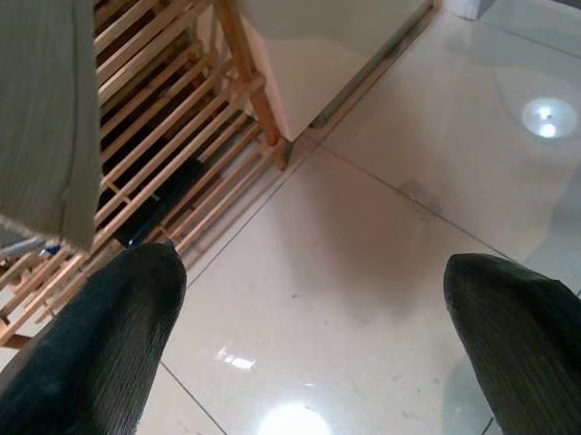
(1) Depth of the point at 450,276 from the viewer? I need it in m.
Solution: 0.10
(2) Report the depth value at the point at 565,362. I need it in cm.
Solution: 6
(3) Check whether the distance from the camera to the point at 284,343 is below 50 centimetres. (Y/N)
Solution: N
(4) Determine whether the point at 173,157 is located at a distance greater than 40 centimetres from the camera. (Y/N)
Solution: Y
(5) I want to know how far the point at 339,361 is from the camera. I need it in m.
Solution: 0.73
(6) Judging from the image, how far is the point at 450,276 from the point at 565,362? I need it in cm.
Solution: 4
